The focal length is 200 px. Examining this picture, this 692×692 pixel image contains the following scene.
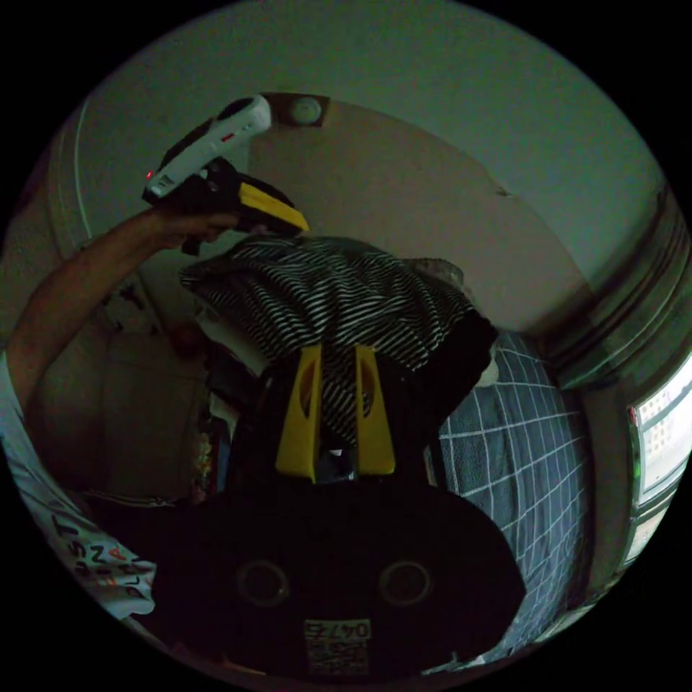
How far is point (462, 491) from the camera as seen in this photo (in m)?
0.618
